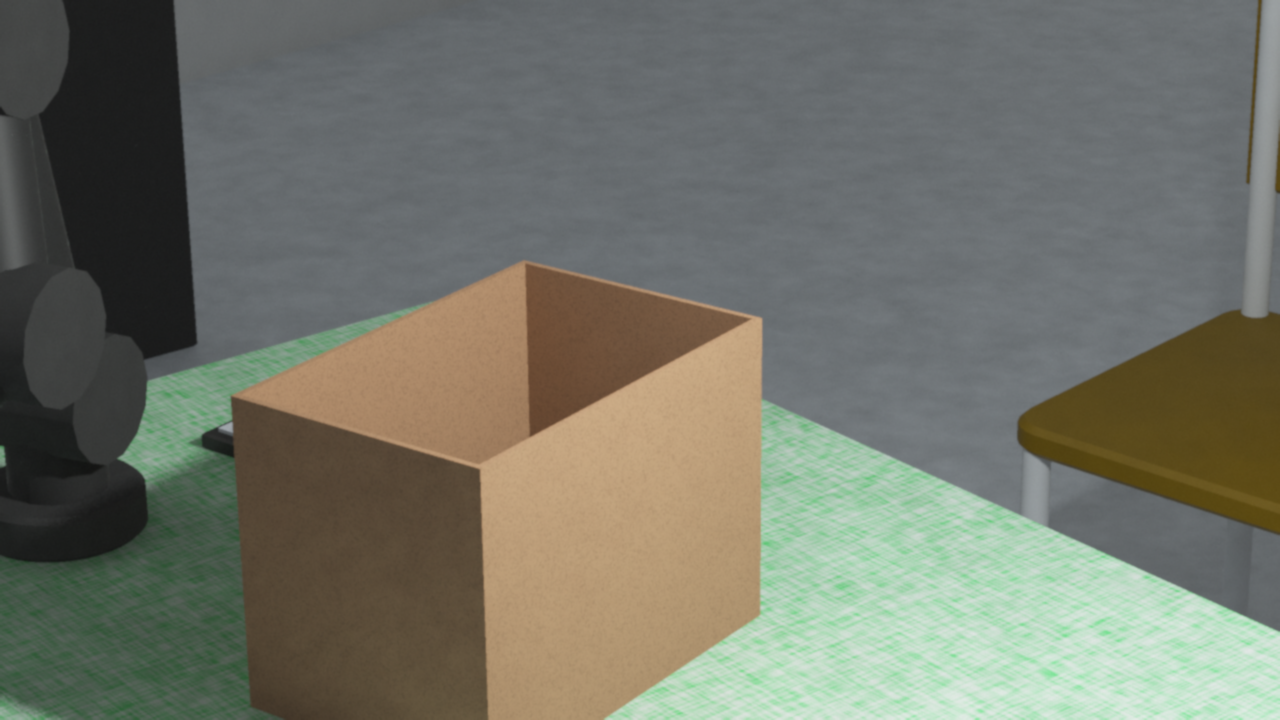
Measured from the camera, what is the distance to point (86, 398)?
217.7cm

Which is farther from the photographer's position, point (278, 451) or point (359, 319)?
point (359, 319)

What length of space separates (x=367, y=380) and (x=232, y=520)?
0.297 meters

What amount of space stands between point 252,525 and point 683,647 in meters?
0.304

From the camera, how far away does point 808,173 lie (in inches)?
199.67

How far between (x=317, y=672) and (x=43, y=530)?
0.336 m

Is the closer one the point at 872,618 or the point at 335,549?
the point at 335,549

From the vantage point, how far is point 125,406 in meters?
2.225

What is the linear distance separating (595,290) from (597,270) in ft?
8.329

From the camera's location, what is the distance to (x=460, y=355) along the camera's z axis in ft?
6.909

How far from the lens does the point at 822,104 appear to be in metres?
5.428

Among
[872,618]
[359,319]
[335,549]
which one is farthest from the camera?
[359,319]

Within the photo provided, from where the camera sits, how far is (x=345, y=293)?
4570mm

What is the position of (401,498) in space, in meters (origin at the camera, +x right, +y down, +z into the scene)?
(-0.145, 0.084, 1.863)

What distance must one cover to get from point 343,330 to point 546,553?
0.783 metres

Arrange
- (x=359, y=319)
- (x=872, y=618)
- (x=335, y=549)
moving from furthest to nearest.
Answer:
(x=359, y=319) → (x=872, y=618) → (x=335, y=549)

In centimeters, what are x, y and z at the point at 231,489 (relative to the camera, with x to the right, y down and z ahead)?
(-31.0, 9.8, 232.9)

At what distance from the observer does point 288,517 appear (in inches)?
75.94

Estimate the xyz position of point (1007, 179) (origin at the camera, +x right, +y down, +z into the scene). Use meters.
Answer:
(0.602, -0.296, 5.032)

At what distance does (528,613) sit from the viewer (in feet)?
6.200

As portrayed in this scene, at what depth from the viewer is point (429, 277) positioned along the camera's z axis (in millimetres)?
4630

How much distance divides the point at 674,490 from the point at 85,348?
1.354 ft

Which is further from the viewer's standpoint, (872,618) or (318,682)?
(872,618)
